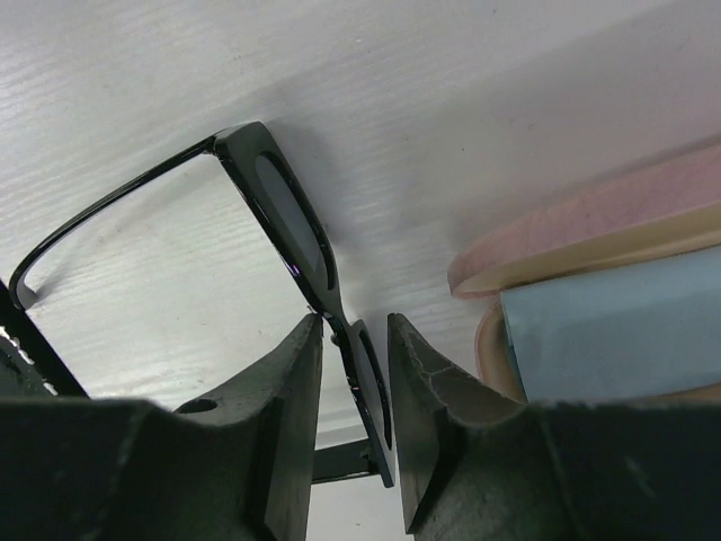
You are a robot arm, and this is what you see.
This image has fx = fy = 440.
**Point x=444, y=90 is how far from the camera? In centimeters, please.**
roughly 14.4 centimeters

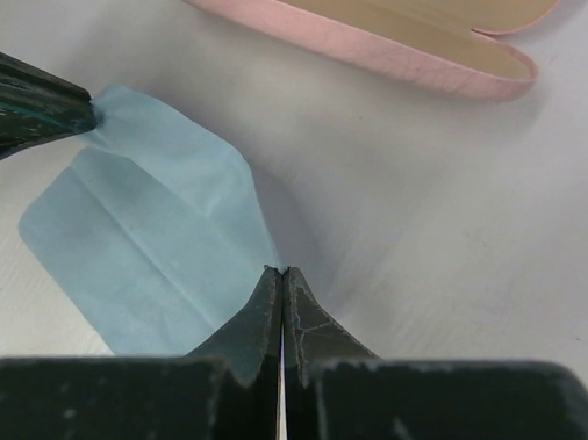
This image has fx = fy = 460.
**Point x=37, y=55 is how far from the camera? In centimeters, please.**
roughly 22.3 centimeters

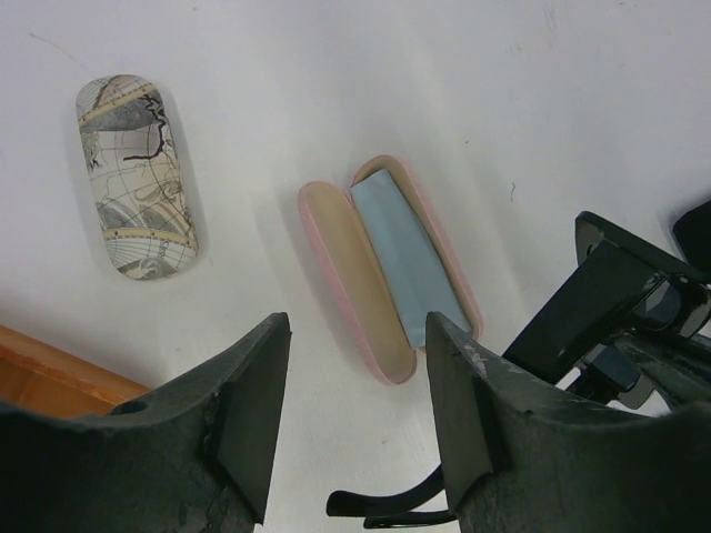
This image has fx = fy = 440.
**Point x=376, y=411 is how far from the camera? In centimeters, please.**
roughly 33.1 centimeters

